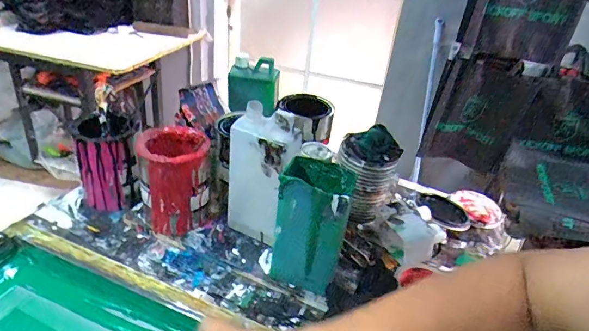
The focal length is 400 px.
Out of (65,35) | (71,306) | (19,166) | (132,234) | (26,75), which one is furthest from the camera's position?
(19,166)

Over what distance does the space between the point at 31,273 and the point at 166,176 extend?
22.7 centimetres

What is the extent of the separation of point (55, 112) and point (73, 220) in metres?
1.506

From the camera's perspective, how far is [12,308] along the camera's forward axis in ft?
1.699

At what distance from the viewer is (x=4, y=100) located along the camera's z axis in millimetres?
2033

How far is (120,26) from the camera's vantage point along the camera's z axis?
1864 millimetres

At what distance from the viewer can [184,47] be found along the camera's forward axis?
197.4cm

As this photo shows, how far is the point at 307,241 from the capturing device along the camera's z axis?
21.37 inches

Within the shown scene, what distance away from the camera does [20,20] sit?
1741 millimetres

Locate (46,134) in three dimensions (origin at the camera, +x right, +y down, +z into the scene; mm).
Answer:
(-1213, -150, 1976)

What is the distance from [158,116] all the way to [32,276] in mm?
1533

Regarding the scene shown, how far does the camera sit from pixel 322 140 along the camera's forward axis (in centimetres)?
79.8

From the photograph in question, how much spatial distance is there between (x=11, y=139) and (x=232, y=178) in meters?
2.074

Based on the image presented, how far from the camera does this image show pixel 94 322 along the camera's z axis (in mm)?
505

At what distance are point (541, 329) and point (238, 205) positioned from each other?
441 mm

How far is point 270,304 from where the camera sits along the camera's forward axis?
578 mm

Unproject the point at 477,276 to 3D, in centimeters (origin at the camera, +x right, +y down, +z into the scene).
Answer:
(16.7, 10.1, 37.0)

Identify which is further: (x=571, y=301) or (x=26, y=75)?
(x=26, y=75)

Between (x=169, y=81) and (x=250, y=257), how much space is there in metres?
1.592

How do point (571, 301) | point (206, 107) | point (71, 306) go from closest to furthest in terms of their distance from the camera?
point (571, 301), point (71, 306), point (206, 107)

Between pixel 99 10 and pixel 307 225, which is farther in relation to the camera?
pixel 99 10

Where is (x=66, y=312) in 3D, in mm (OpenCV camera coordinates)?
(-291, 187, 514)

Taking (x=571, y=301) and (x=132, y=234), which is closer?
(x=571, y=301)
